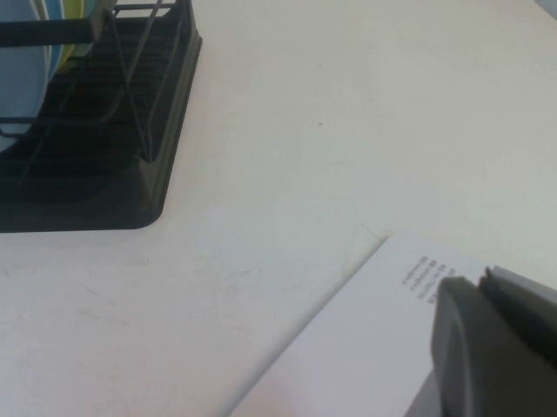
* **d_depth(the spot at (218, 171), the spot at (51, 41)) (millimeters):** 110
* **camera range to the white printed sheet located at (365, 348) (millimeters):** 251
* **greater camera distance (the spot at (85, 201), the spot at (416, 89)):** spot at (416, 89)
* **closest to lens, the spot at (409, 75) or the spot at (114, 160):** spot at (114, 160)
